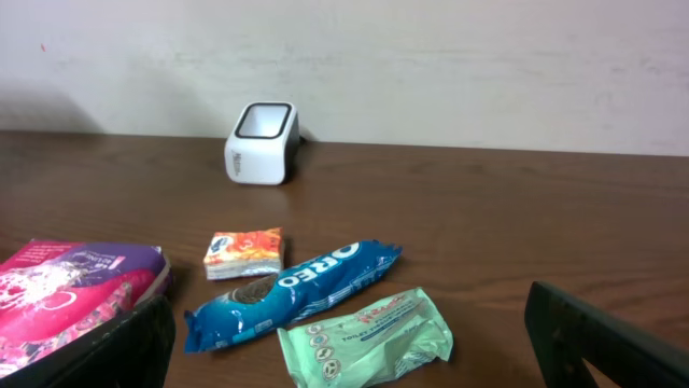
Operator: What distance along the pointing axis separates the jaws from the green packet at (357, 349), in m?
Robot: roughly 0.098 m
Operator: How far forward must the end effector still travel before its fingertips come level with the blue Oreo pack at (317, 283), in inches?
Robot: roughly 6.5 in
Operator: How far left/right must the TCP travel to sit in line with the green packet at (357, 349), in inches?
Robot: 0.4 in right
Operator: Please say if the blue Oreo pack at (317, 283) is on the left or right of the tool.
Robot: left
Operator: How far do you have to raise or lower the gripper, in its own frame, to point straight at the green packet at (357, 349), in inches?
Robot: 4.8 in down
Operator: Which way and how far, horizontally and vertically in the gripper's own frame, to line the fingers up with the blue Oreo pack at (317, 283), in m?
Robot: 0.022 m left and 0.121 m down
